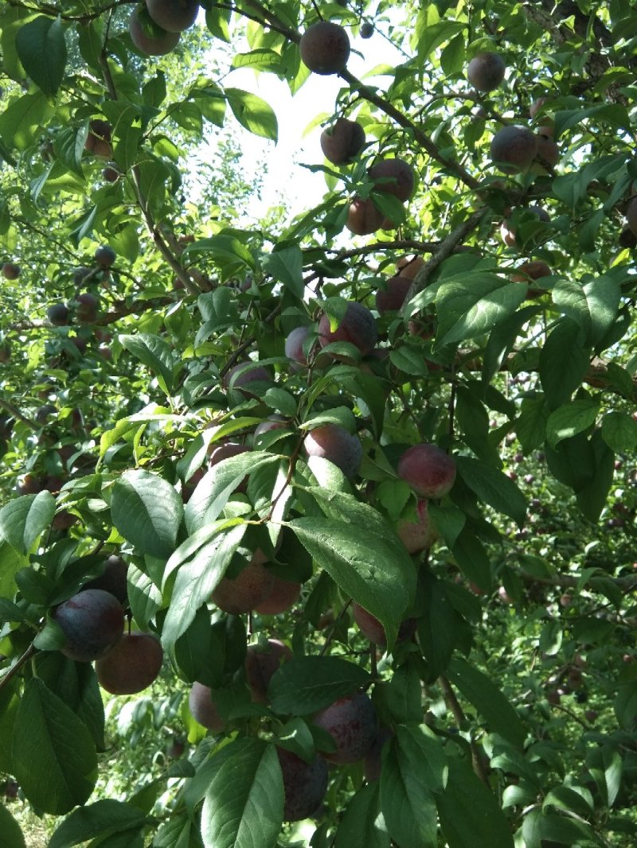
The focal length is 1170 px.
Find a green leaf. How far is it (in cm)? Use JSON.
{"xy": [52, 752], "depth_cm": 67.7}
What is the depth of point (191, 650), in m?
0.693
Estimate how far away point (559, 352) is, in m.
0.764
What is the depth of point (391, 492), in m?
0.754
